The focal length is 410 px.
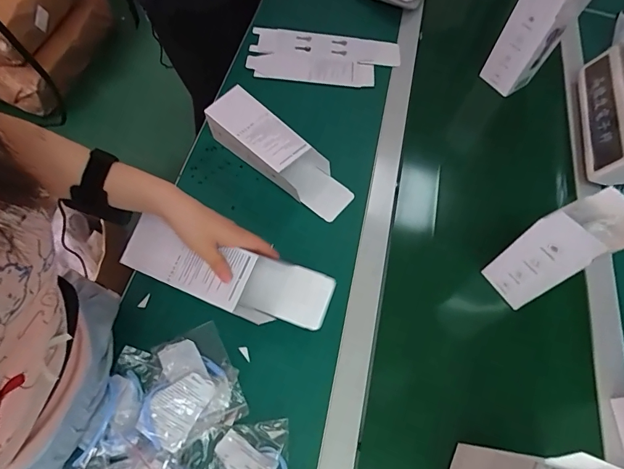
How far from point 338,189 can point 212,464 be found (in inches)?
16.21

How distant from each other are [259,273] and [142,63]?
5.483 feet

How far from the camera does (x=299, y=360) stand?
569mm

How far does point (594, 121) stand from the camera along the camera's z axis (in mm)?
705

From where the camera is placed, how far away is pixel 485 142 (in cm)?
92.8

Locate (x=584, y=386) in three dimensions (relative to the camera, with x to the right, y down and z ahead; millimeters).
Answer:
(402, 224, 604)

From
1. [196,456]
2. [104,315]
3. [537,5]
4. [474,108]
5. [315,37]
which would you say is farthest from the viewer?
[474,108]

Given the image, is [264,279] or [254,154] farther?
[254,154]

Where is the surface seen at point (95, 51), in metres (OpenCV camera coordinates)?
(-0.960, -0.812, 1.821)

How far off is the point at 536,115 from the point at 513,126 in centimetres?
5.0

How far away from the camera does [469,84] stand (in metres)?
0.877

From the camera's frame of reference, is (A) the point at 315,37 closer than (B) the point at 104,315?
No

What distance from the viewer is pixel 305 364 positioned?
1.866 feet

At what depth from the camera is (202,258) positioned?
47.8cm

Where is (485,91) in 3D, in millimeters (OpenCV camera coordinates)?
(366, -303, 865)

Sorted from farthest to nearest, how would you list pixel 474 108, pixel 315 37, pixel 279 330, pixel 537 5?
pixel 474 108, pixel 315 37, pixel 537 5, pixel 279 330

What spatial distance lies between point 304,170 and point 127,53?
157.5 centimetres

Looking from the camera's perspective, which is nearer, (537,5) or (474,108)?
(537,5)

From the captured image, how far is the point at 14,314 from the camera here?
25.3cm

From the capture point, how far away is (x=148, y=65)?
5.994 ft

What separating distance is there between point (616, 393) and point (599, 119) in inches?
17.58

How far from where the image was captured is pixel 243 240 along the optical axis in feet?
1.572

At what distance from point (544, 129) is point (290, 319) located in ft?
2.138
